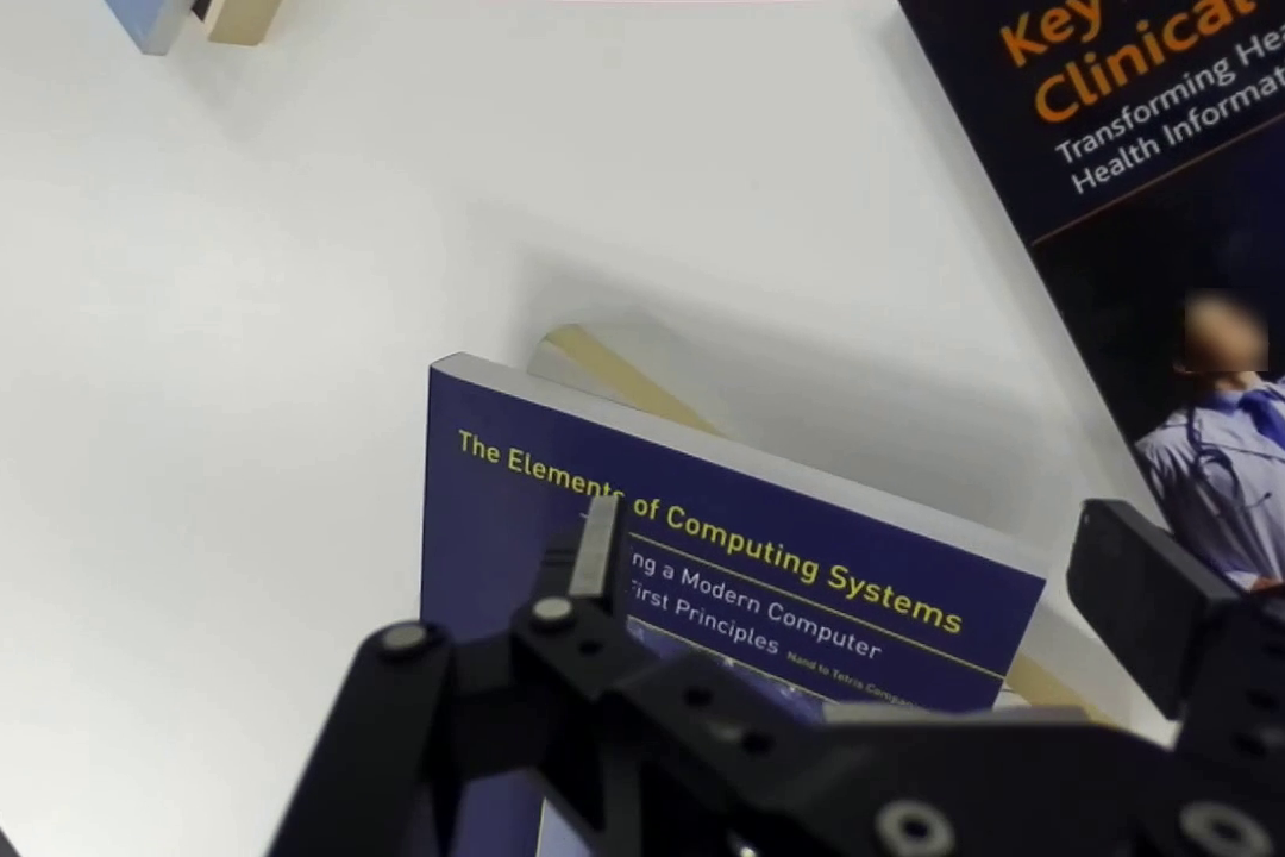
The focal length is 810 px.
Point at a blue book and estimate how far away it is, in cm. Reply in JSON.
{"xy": [848, 593], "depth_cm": 24.1}
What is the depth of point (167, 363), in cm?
39.5
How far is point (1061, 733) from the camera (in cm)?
8.5
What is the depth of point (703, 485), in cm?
24.8
